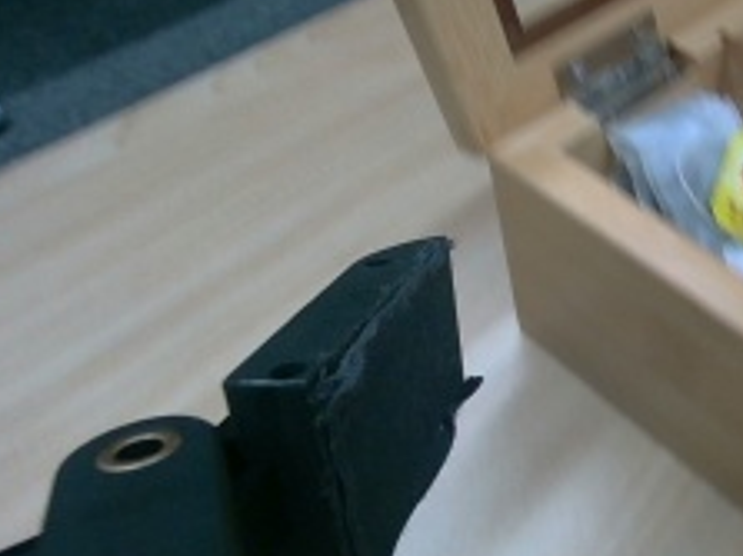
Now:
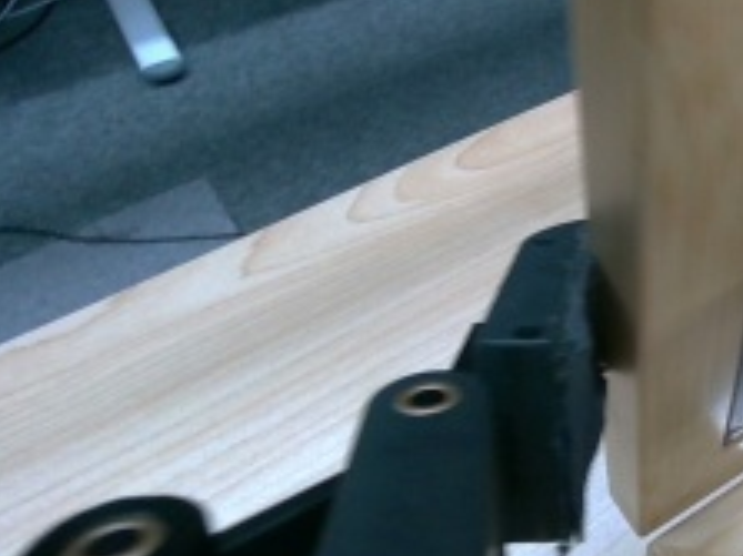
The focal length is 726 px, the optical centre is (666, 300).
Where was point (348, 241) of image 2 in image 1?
[217, 107]
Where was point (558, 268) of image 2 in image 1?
on the gripper
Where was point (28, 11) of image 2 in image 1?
out of view
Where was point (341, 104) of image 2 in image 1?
hidden
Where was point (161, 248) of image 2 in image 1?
hidden
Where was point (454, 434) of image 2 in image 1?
on the gripper
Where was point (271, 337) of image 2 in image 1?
[160, 184]
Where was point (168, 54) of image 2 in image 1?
out of view
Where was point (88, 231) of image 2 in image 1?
out of view
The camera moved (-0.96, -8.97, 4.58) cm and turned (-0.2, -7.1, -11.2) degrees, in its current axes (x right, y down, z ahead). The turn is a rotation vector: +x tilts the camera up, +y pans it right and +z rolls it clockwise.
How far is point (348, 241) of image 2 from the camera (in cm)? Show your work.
In image 1: (217, 107)
Lens distortion: small
With the camera's turn undone = (217, 107) rotated by (0.2, 7.1, 11.2) degrees = (374, 46)
Shift in y = 46 − 241 = -195 px
Pixels from centre = 46 − 300 = -254 px
Depth = (focal length × move down − pixels from centre × move ahead) / shift = (726 × (-8.97) − (-254) × 4.58) / (-195) = (-6512.22 − (-1163.32)) / (-195) = -5348.9 / (-195) = 27.4 cm
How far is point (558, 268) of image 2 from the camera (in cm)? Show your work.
In image 1: it moves with the camera, so can't triangulate
Depth by eye ≈ 9.5 cm
